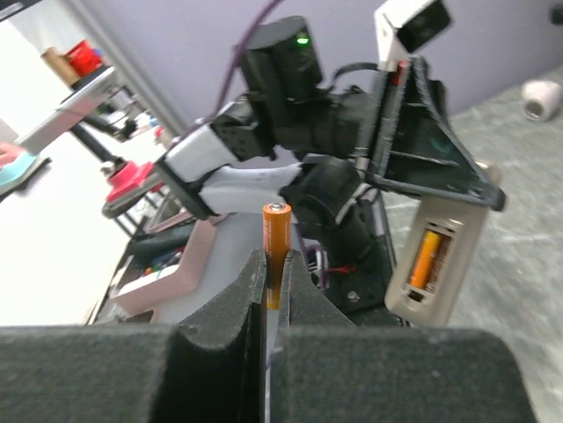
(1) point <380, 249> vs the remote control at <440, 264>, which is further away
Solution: Point <380, 249>, it's more distant.
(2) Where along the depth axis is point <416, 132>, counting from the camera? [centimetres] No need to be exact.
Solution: Approximately 28 cm.
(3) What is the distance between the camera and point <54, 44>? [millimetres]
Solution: It's 2934 mm away.
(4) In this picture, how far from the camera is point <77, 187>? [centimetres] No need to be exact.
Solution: It's 285 cm away.
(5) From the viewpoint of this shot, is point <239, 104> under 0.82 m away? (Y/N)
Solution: Y
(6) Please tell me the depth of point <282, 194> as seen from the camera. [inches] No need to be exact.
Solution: Close to 18 in.
